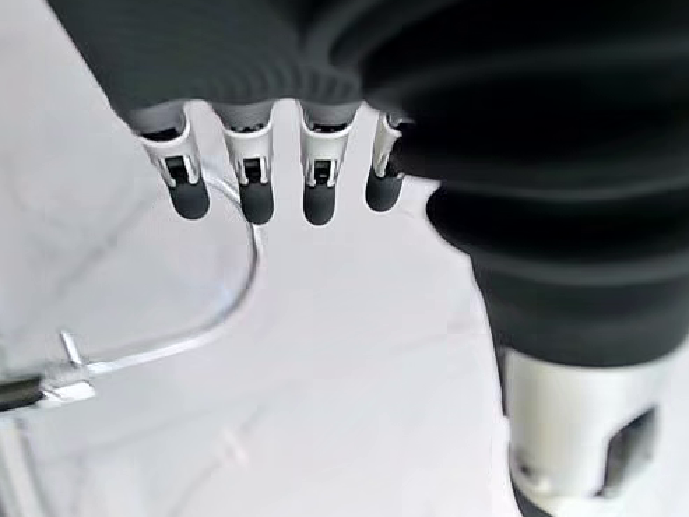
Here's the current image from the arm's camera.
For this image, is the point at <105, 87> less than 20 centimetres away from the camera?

yes

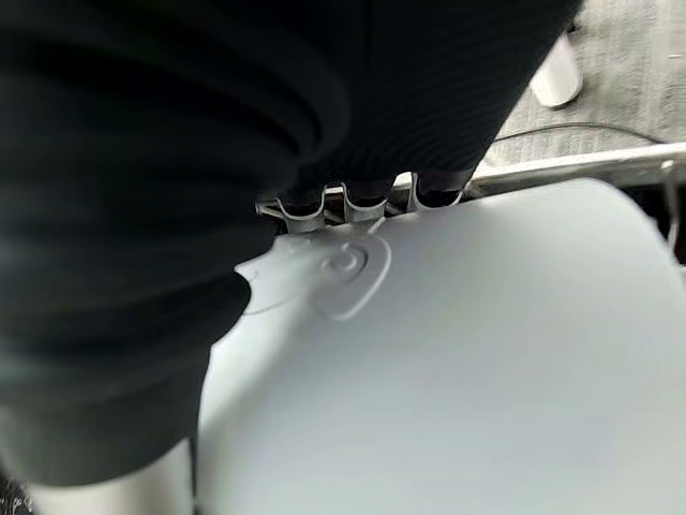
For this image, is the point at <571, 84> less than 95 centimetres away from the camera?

yes

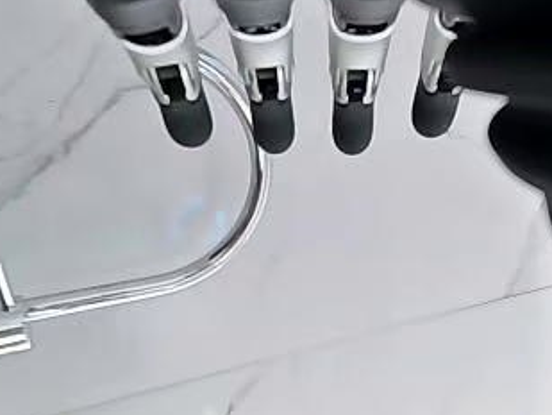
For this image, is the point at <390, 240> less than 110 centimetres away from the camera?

yes

